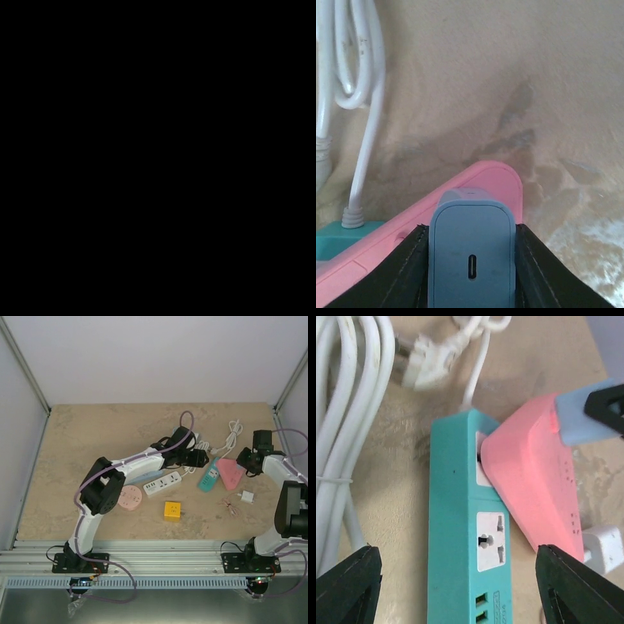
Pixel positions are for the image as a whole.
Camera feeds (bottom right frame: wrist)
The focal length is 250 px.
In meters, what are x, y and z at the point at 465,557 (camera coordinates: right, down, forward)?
(-0.002, 0.047, 0.135)

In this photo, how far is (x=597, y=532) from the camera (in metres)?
0.254

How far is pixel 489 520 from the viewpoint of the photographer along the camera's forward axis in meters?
0.153

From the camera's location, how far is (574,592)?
6.7 centimetres

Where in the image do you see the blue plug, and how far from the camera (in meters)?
[582, 412], 0.191 meters

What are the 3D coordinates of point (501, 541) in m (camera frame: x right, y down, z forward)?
(0.020, 0.046, 0.162)

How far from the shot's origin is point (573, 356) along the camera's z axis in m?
0.324

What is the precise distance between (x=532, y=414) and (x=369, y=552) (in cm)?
13.7

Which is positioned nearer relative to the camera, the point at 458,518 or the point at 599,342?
the point at 458,518

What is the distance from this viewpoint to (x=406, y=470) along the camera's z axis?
16.8cm

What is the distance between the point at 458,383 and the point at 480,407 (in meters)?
0.028

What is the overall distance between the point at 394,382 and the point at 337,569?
13.7 cm

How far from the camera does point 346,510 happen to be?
0.393ft

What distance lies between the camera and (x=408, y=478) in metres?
0.168

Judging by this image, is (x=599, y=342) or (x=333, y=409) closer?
(x=333, y=409)

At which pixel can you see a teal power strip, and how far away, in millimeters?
(460, 528), 139 millimeters

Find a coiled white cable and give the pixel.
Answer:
(326,444)

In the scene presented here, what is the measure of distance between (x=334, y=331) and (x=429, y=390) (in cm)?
7.6

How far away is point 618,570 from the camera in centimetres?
30.8

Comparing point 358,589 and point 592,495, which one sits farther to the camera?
point 592,495
